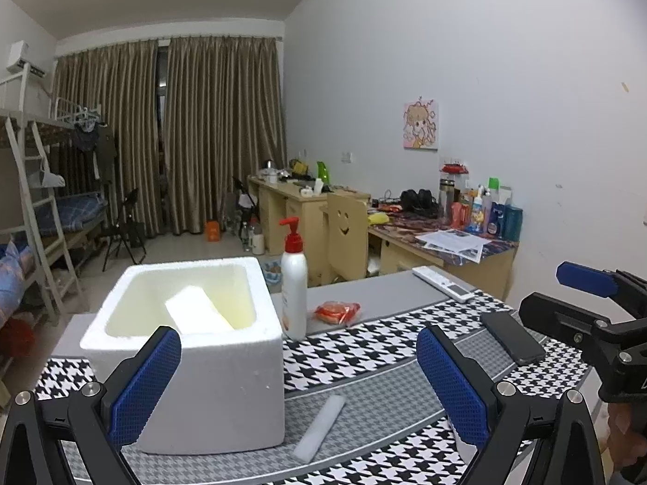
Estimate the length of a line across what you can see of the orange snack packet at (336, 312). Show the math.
Physical span ≈ 7.8 cm
Endpoints: (314, 311), (357, 314)
Apparent span = sqrt((357 - 314)^2 + (314 - 311)^2) = 43 px
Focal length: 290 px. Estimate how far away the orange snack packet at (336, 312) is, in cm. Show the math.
Distance = focal length * physical span / apparent span = 290 * 7.8 / 43 = 52.6 cm
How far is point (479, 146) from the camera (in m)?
1.14
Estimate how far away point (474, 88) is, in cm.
107.6
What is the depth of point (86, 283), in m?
2.11
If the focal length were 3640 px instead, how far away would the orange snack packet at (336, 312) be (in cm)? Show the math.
Distance = focal length * physical span / apparent span = 3640 * 7.8 / 43 = 660.3 cm
